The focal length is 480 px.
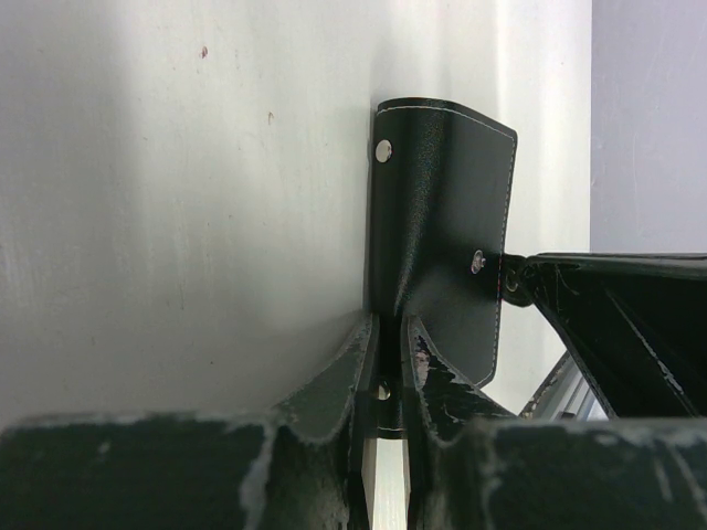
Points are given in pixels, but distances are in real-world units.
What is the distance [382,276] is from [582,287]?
70 mm

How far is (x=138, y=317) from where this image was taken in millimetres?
93

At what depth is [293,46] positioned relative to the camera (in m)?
0.12

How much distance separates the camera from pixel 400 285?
0.490 ft

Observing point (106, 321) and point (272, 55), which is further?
point (272, 55)

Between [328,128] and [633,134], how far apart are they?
50.6 centimetres

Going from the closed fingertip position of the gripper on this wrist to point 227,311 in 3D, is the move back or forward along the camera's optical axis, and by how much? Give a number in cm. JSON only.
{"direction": "back", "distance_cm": 4.0}

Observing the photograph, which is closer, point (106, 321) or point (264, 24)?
point (106, 321)

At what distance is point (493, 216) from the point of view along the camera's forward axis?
181 mm

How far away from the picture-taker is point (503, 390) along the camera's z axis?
0.896ft

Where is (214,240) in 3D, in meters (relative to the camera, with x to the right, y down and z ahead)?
(-0.030, -0.005, 0.106)

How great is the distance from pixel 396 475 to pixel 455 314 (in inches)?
2.50

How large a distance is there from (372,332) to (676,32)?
547mm

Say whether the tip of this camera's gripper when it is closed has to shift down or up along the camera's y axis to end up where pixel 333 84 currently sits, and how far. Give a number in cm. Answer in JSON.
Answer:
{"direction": "up", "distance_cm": 7.0}

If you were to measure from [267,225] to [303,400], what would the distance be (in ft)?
0.16

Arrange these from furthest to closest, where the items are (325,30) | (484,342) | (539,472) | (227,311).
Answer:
(484,342), (325,30), (227,311), (539,472)

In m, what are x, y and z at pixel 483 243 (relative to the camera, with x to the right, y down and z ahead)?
(0.050, -0.008, 0.178)

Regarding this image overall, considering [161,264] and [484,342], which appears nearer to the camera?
[161,264]

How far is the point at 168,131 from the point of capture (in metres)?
0.10

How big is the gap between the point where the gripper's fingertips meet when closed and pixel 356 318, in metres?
0.01

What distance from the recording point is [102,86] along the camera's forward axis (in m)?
0.09

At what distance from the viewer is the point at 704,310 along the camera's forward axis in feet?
0.41

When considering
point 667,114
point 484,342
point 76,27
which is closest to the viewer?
point 76,27

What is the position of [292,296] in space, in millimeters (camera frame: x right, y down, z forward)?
(-16, 8, 126)

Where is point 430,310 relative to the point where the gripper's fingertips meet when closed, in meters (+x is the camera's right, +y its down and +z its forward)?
(0.015, -0.004, 0.011)

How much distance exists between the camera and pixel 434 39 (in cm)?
18.5

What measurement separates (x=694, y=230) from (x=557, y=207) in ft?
0.83
